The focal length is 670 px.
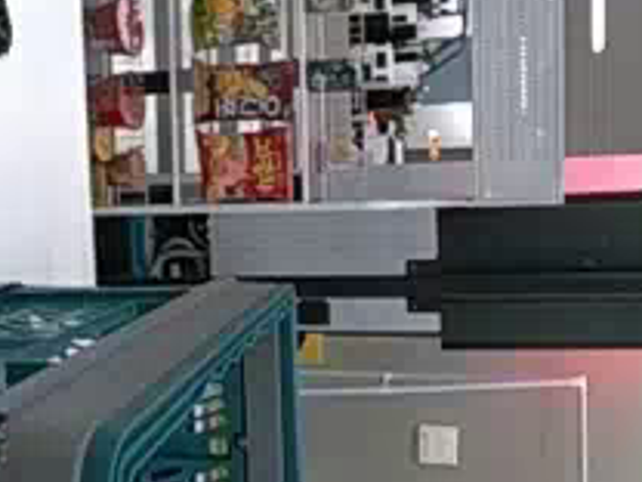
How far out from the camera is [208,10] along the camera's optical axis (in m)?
1.491

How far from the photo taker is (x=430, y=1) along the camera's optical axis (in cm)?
817.4

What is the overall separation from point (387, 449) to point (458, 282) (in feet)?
3.398

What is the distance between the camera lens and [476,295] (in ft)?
4.604

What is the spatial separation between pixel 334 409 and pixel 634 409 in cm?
92.8

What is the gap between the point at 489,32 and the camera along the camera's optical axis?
150.3cm

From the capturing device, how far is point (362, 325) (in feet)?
7.364

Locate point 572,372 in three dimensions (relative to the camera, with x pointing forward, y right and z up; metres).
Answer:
(2.122, 0.776, -0.407)

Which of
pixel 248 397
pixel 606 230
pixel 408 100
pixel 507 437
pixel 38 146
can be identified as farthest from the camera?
pixel 408 100

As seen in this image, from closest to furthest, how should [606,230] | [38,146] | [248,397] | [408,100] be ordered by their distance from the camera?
1. [248,397]
2. [38,146]
3. [606,230]
4. [408,100]

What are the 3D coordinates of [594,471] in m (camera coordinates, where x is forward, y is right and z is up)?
(2.144, 0.851, -0.720)

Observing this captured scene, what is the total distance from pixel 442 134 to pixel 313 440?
616.2cm

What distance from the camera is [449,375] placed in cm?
219.3

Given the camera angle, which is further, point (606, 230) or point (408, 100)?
point (408, 100)

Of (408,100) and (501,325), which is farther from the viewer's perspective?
(408,100)

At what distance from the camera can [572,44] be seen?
619.2 centimetres

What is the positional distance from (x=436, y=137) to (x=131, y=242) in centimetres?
569.6

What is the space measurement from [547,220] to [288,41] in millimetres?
705

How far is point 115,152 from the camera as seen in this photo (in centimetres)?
165.4

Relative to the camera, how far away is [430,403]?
220.8 cm

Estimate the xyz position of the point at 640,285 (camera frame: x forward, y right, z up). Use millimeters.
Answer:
(1353, 627, -88)

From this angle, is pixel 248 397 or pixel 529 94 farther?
pixel 529 94

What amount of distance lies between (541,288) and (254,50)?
2.724ft
